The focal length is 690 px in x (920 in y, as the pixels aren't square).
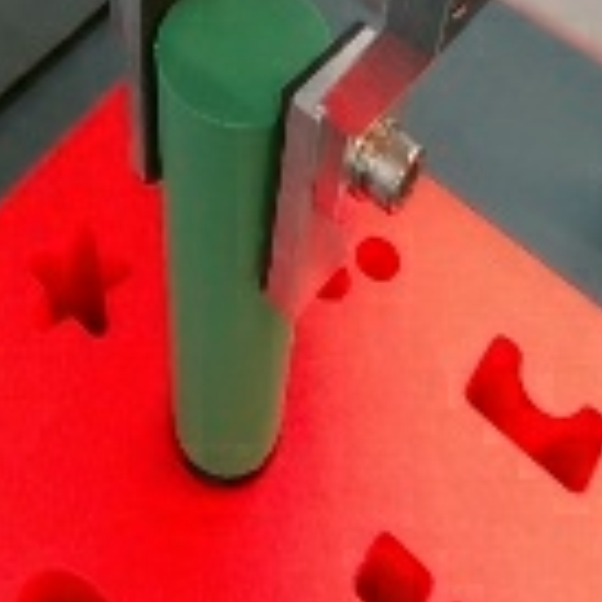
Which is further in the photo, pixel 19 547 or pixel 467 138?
pixel 467 138

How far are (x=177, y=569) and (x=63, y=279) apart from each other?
0.319ft

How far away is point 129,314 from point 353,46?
134mm

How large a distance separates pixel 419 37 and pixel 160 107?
0.048 metres

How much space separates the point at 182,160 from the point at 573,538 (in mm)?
154

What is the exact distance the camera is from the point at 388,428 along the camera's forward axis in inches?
8.86

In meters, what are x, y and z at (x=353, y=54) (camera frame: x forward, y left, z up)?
(0.118, -0.008, 0.031)

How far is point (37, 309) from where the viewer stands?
0.743 feet

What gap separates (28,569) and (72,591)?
0.053 feet

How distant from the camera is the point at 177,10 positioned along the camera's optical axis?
131 millimetres

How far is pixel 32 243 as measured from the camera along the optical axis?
0.779ft

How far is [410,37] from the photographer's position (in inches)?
4.48

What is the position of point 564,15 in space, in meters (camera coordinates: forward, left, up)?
(0.073, -0.025, 0.021)

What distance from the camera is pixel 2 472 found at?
199mm

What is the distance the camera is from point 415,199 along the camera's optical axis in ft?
0.882

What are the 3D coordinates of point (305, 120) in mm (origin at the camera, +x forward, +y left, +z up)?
(112, 0, 21)

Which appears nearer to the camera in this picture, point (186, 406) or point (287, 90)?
point (287, 90)

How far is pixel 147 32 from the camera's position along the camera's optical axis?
0.429 ft

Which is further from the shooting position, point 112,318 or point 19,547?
point 112,318

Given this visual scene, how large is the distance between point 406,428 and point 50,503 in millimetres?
113

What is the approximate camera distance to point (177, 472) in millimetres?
208

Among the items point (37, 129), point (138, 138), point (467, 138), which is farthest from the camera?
point (467, 138)

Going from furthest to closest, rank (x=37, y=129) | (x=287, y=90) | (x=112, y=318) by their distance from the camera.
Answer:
(x=37, y=129)
(x=112, y=318)
(x=287, y=90)
